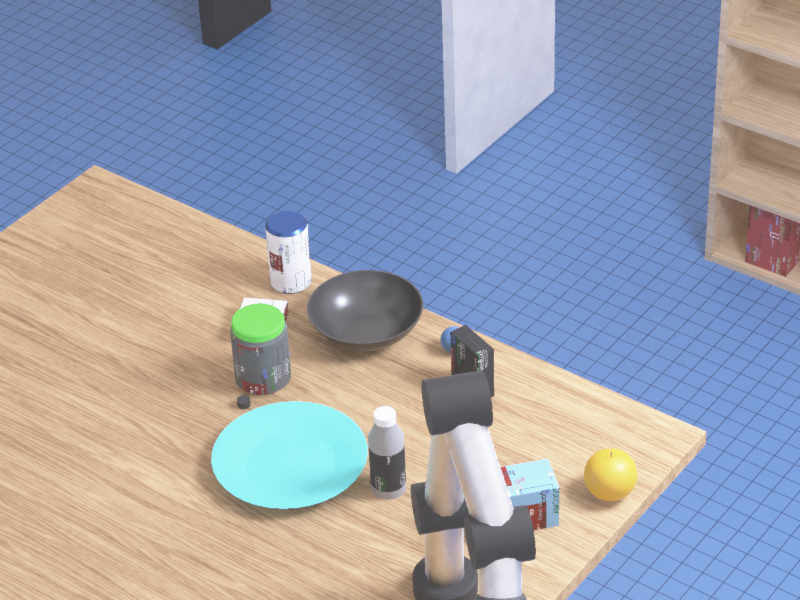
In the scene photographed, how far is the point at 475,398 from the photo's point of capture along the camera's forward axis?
262.4 cm

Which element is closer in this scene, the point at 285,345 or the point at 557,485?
the point at 557,485

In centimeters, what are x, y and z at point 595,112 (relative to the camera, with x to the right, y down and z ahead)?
(48.4, -46.4, 547.6)

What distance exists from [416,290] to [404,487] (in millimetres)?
400

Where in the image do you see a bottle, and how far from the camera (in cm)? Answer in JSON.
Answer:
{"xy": [386, 455], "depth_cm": 310.9}

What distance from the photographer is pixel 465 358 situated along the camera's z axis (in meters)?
3.294

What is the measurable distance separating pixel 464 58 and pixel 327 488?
7.015ft

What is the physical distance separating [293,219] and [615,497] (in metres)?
0.724

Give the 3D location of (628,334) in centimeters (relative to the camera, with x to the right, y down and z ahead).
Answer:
(49.7, 7.5, 481.1)

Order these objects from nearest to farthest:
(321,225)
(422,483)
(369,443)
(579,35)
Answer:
1. (422,483)
2. (369,443)
3. (321,225)
4. (579,35)

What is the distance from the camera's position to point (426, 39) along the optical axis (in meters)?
5.764

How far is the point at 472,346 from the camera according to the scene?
327.3cm

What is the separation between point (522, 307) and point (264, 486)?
1788 millimetres

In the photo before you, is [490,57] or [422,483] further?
[490,57]

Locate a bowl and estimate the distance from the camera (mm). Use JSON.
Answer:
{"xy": [365, 309], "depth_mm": 3491}

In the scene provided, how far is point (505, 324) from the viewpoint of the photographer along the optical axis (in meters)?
4.852

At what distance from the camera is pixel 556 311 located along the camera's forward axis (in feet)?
16.013

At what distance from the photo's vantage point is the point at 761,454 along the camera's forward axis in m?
4.503

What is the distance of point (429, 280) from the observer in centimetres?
498.2
